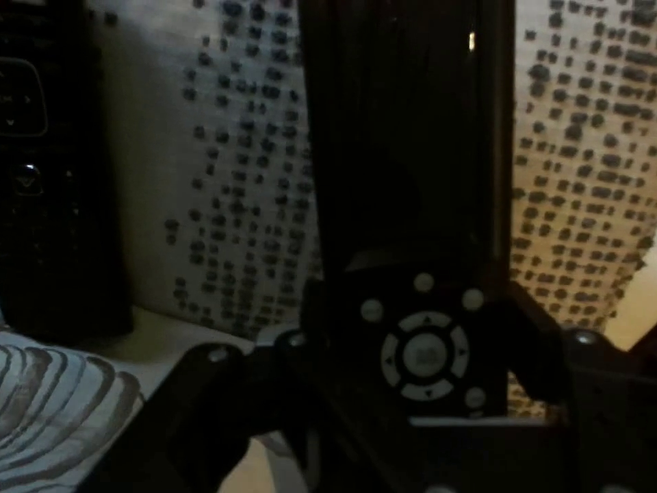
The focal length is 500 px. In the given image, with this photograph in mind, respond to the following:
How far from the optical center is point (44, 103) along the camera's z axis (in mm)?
174

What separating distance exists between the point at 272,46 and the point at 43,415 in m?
0.165

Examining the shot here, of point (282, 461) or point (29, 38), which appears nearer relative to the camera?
point (29, 38)

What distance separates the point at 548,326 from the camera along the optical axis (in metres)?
0.132

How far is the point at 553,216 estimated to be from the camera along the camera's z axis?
0.209 m

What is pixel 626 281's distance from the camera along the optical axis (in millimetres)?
228

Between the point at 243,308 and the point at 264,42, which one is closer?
the point at 264,42

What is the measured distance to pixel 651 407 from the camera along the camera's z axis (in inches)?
4.52

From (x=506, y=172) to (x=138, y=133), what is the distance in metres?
0.137

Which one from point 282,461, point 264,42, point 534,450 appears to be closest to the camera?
point 534,450

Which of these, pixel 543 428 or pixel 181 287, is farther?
pixel 181 287

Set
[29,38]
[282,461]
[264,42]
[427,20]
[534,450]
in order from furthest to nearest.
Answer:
[282,461], [264,42], [29,38], [427,20], [534,450]

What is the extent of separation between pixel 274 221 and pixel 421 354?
88mm

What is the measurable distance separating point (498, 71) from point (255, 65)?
92 mm

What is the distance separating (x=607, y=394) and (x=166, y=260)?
173 mm

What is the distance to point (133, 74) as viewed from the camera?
190mm

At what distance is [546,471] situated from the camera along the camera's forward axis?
0.084 meters

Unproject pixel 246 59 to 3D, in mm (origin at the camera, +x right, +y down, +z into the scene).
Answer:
(-31, -71, 190)

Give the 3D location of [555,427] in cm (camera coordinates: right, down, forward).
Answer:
(4.3, 3.4, 9.6)

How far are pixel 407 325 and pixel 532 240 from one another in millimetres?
92

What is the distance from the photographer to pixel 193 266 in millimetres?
216

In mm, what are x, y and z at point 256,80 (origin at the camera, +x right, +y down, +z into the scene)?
(-27, -63, 192)

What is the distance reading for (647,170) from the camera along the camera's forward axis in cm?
20.8
